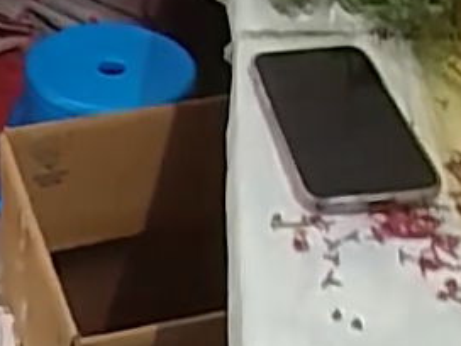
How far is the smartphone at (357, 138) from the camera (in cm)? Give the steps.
Edge pixels: (254, 58), (434, 197)
True size across the view ≈ 14.1 cm
Size in the image = √((434 − 254)² + (197 − 58)²) = 227 px
Focal length ≈ 940 px
Depth = focal length × true size ÷ size in the image = 940 × 14.1 ÷ 227 = 58.4 cm
